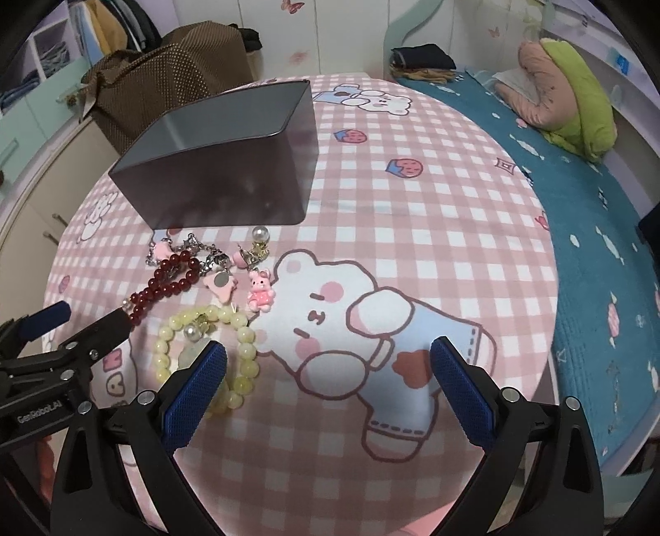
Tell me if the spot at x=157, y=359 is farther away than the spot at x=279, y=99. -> No.
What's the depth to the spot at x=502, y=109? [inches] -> Around 32.9 inches.
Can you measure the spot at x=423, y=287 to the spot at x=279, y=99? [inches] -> Around 7.0 inches.
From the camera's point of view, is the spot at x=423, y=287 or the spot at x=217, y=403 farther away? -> The spot at x=423, y=287.
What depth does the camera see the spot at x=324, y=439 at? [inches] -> Around 4.0 inches.
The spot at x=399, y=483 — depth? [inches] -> Around 3.4 inches.
